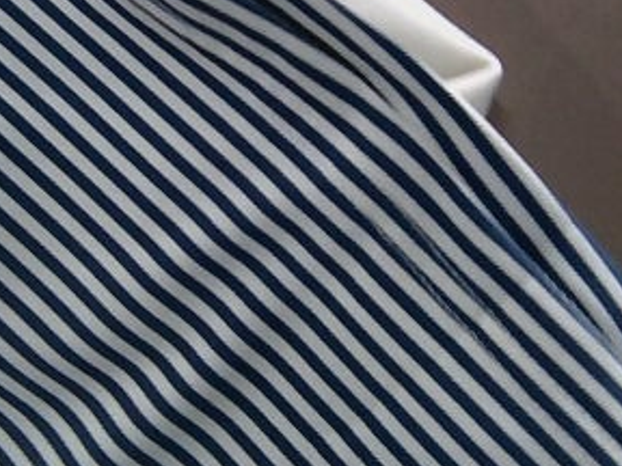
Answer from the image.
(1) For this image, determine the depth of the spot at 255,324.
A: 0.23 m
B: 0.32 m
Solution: A: 0.23 m
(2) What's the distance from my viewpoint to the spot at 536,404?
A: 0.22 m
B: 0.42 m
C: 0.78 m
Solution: A: 0.22 m
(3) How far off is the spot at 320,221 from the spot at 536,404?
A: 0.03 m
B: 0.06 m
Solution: B: 0.06 m
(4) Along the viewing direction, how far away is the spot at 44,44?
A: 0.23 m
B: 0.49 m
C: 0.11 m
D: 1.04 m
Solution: A: 0.23 m
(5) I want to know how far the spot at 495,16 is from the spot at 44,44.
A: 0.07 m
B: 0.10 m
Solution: B: 0.10 m
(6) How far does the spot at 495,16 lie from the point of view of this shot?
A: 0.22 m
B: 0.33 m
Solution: A: 0.22 m
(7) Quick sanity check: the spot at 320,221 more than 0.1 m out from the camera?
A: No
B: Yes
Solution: B: Yes
